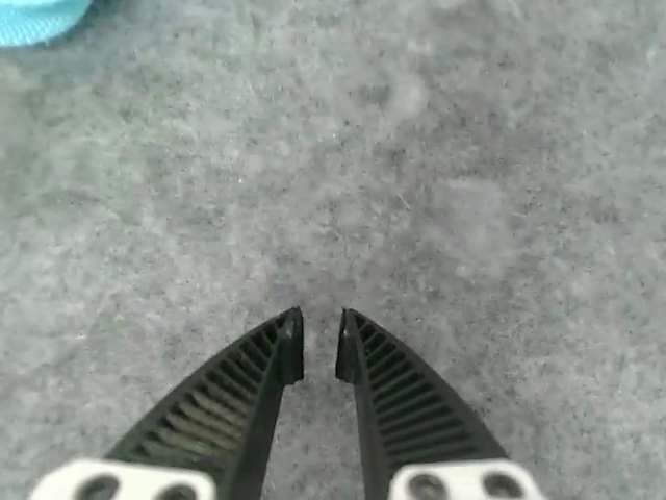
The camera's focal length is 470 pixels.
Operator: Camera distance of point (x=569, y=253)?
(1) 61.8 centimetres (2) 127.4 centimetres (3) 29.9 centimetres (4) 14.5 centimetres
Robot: 4
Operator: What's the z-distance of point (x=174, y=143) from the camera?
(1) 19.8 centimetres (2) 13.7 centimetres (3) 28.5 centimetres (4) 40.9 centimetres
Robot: 2
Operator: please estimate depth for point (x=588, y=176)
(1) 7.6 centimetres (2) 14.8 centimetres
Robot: 2
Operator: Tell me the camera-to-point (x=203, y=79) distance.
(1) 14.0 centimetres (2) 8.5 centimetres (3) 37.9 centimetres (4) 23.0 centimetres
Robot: 1
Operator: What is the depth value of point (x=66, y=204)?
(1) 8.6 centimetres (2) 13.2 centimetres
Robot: 2
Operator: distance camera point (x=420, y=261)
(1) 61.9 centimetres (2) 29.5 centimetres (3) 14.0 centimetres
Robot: 3
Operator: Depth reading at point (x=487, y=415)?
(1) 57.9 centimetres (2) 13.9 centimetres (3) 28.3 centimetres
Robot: 2
